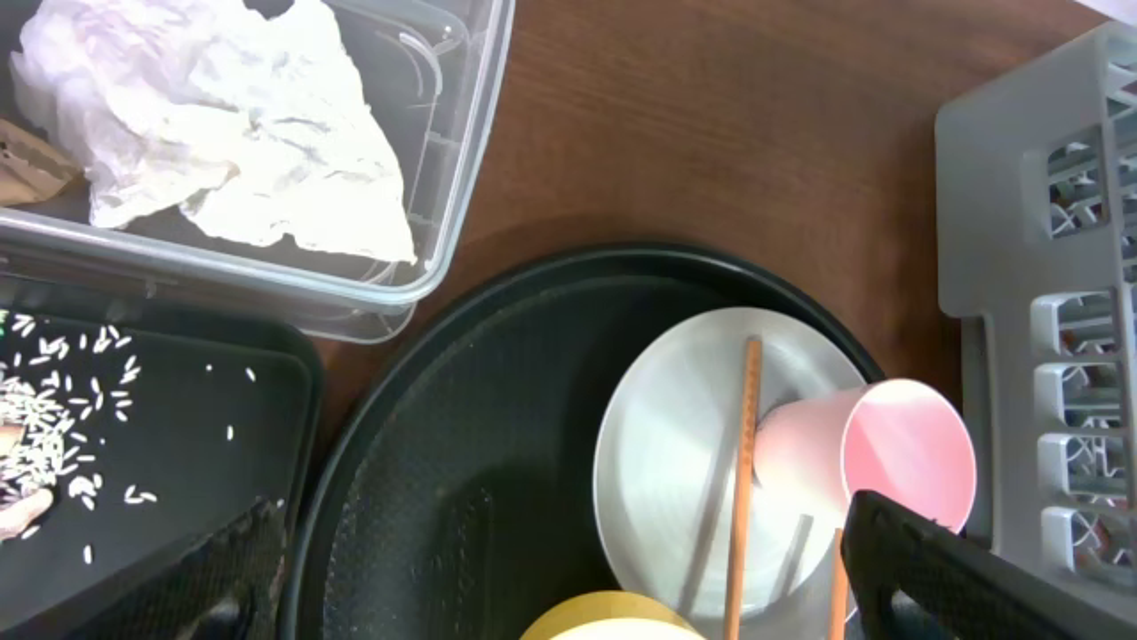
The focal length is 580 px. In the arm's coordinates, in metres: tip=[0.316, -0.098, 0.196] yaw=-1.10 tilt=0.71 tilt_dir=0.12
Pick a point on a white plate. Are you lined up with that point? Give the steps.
White plate: at (684, 443)
Going straight down, the gripper lands at: (452, 466)
Error right in the picture ≈ 0.128 m
Error up in the picture ≈ 0.011 m
Picture right, in the arm's axes = (cos(yaw), sin(yaw)) = (cos(-1.10), sin(-1.10)) = (0.454, -0.891)
Picture up, in the arm's axes = (-sin(yaw), cos(yaw)) = (0.891, 0.454)
Move = error right · picture right + error up · picture up = 0.128 · (0.454, -0.891) + 0.011 · (0.891, 0.454) = (0.068, -0.109) m
New position = tip + move = (0.316, -0.098) + (0.068, -0.109) = (0.384, -0.207) m
Length of the move = √(0.068² + (-0.109)²) = 0.128 m
Lined up (within 0.02 m)? 0.128 ≥ 0.02, so no
